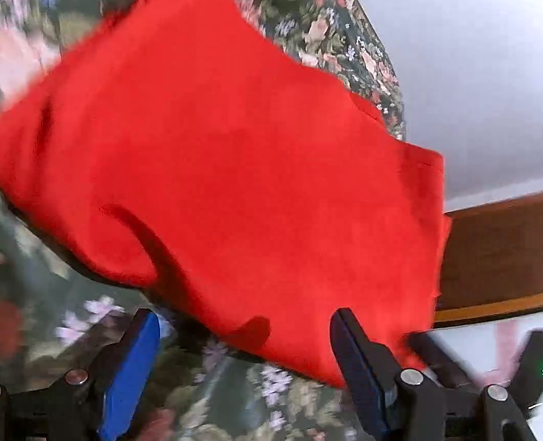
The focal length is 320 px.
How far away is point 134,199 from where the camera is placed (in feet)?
0.385

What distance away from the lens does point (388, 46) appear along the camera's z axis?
1.229 meters

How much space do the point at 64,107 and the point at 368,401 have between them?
144 millimetres

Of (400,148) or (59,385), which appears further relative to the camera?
(400,148)

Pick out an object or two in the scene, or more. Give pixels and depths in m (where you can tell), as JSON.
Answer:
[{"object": "white wall", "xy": [501, 31]}, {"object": "large red garment", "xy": [215, 160], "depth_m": 0.152}]

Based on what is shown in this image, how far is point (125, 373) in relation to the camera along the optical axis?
0.074m

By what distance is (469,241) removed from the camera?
1.864 metres

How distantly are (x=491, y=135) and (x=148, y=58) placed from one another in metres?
2.038

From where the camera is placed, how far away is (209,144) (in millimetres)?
151

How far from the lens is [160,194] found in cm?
12.7

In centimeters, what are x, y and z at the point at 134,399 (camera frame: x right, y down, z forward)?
(-4.0, 5.3, 7.5)

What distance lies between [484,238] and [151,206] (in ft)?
7.464

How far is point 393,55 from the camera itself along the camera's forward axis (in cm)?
126.6

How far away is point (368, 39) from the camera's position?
0.538m

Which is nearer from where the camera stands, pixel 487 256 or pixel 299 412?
pixel 299 412

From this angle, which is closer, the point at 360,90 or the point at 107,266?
the point at 107,266

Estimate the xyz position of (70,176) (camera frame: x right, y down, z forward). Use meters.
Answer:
(-0.072, -0.017, 0.097)

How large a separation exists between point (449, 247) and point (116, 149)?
7.383ft
